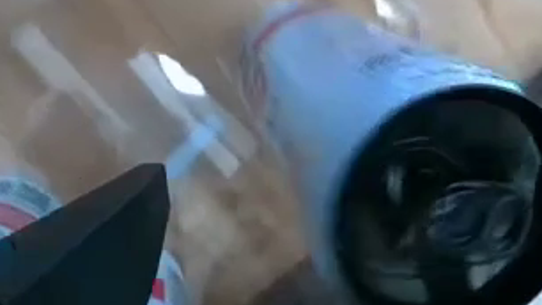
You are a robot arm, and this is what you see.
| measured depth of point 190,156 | 0.27 metres |
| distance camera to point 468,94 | 0.11 metres |
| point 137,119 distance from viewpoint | 0.26 metres |
